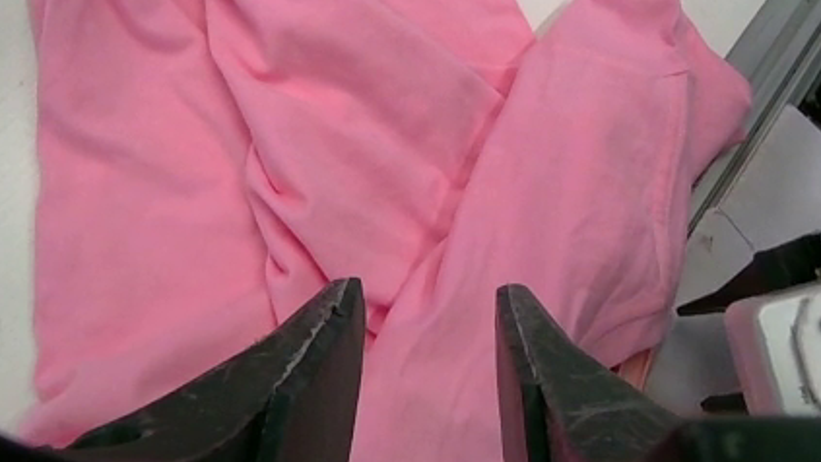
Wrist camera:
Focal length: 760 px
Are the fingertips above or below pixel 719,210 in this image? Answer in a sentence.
The fingertips appear below pixel 719,210 in the image.
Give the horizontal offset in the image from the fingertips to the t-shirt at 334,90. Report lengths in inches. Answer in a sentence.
Lining my fingers up with the t-shirt at 334,90 takes a sideways move of 2.2 inches to the left.
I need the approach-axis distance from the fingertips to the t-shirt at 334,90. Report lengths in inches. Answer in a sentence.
The axial distance from the jaws to the t-shirt at 334,90 is 8.1 inches.
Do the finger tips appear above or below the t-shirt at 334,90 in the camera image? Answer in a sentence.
In the camera image, the finger tips are below the t-shirt at 334,90.
